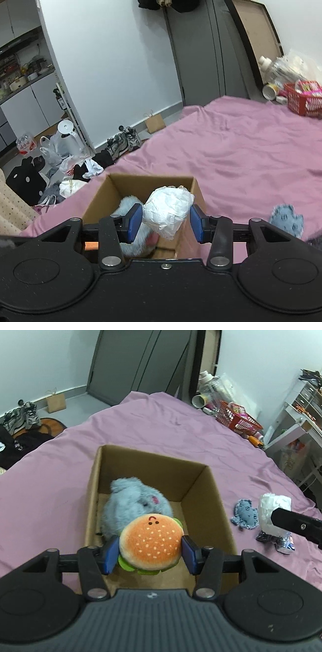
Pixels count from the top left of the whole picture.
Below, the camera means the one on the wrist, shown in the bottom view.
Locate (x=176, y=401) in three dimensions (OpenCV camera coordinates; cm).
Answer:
(5.9, -32.2, 60.6)

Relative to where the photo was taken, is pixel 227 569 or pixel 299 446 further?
pixel 299 446

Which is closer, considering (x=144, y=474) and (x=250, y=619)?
(x=250, y=619)

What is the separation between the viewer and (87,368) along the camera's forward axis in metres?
1.20

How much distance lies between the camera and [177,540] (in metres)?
0.14

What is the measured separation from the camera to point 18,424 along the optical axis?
834 mm

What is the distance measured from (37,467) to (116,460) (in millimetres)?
148

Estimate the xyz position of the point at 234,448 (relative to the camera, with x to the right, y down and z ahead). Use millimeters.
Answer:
(232, -133, 535)

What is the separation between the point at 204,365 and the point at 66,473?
0.88m

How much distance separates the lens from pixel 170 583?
0.23 meters

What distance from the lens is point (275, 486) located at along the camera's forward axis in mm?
484

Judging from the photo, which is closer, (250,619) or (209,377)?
(250,619)

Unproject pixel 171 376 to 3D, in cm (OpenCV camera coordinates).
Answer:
(7.9, -76.2, 105.4)

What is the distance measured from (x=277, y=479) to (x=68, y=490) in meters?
0.58

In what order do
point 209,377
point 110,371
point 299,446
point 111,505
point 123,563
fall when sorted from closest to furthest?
point 123,563, point 111,505, point 209,377, point 299,446, point 110,371

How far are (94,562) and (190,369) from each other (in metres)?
0.81

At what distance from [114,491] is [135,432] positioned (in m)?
0.22

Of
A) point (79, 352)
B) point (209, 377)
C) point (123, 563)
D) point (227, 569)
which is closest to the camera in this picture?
point (227, 569)

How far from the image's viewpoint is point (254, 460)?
1.789ft

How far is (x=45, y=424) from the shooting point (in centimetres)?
95.6

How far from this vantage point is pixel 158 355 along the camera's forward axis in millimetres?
990

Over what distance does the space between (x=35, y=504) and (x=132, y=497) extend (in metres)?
0.15

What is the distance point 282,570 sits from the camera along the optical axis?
2.51 inches
